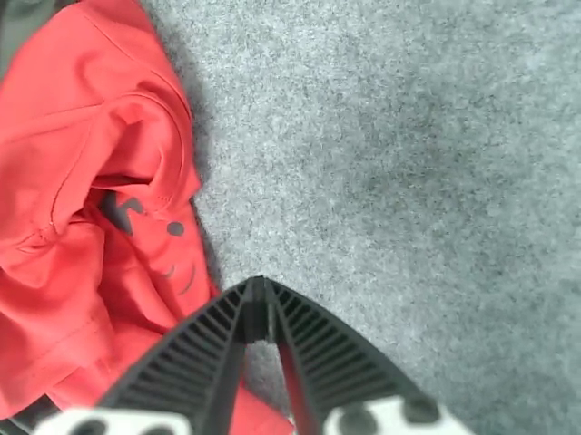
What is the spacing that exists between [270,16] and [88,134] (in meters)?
0.124

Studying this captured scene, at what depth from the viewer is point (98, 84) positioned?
21.4 cm

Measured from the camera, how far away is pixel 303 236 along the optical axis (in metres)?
0.234

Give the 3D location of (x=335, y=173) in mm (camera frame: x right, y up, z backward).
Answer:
(26, 25, -232)

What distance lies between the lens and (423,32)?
0.226 meters

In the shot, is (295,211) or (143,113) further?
(295,211)

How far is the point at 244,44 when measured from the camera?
0.244 meters

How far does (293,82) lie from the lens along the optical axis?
23.7cm

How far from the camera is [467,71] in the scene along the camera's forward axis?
221 millimetres

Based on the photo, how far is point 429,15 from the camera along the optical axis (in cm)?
22.6

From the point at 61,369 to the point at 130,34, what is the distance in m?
0.176

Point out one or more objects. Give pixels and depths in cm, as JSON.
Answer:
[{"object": "red shirt", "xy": [91, 180], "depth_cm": 18.6}]

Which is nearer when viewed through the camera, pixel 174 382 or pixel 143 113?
pixel 174 382

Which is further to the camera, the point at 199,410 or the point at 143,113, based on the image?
the point at 143,113

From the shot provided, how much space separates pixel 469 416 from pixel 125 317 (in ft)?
0.606

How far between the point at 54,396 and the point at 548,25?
1.045ft

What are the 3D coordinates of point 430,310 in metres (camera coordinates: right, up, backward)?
(0.076, -0.049, -0.220)

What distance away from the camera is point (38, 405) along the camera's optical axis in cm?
21.9
